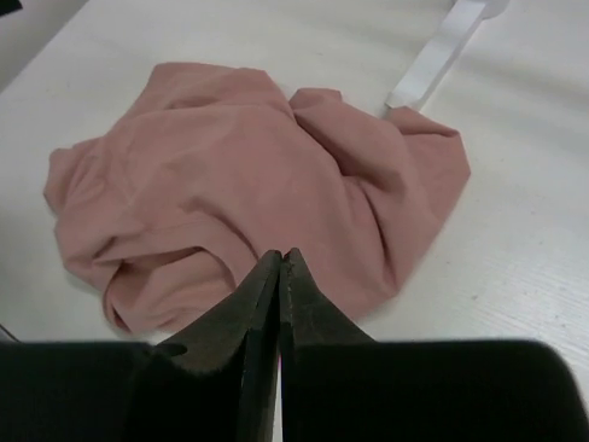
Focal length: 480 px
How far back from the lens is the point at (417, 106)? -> About 461 millimetres.
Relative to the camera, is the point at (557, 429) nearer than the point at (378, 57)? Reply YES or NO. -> YES.
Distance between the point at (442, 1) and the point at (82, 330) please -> About 515 millimetres.
